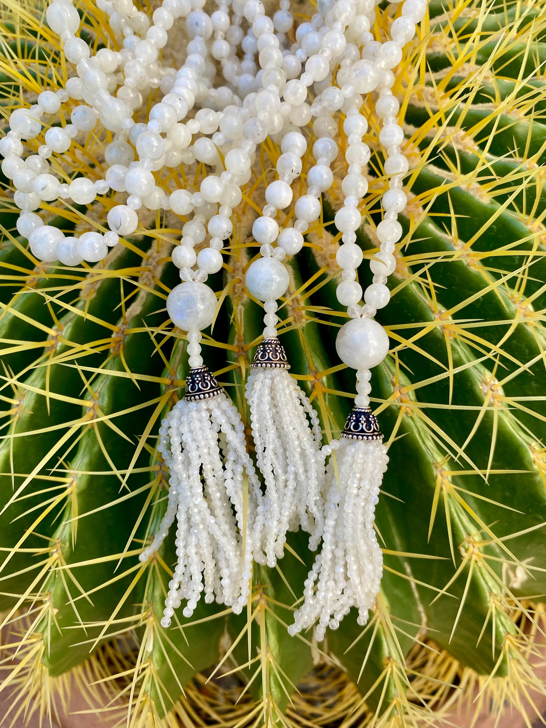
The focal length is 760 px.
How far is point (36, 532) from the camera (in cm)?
26.4
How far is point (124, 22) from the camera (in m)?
0.276
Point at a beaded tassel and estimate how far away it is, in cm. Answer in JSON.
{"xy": [207, 499], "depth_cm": 23.7}
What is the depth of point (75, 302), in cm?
26.5
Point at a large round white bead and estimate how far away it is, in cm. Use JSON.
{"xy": [362, 344], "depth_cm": 22.3}
